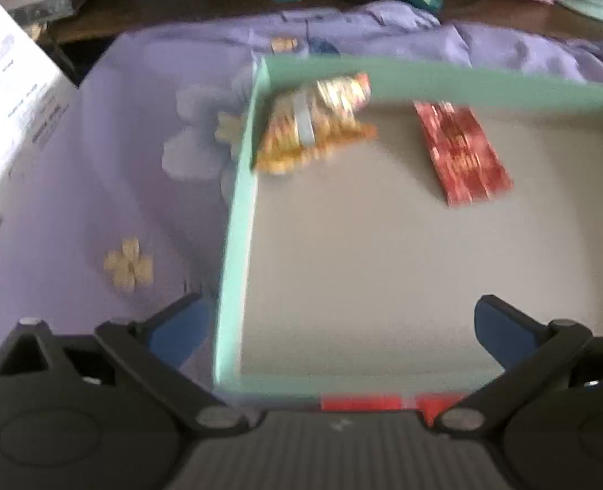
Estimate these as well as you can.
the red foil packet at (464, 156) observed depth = 0.295 meters
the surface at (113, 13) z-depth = 0.434 meters
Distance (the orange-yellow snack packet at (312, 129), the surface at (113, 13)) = 0.377 meters
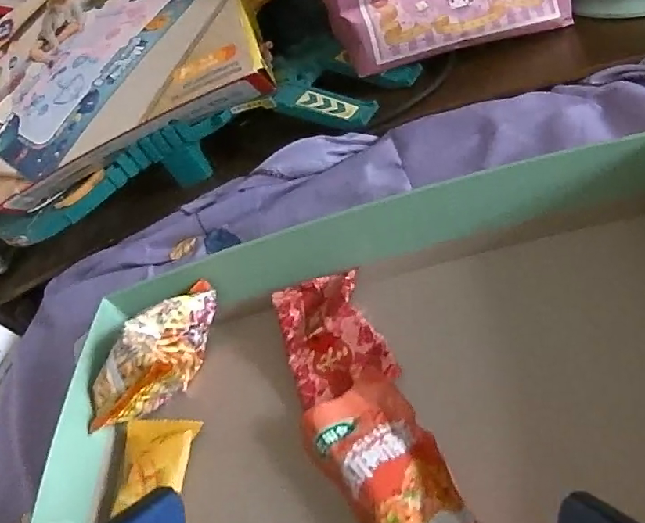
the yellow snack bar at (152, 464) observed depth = 0.312 meters
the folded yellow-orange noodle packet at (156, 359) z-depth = 0.312 meters
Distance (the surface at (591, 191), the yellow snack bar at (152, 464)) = 0.295 meters
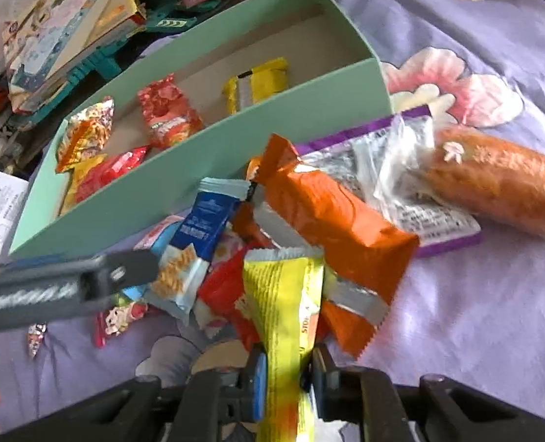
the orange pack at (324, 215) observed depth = 0.165 meters
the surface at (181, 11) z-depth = 0.567 meters
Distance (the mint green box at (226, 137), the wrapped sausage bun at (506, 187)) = 0.171 meters
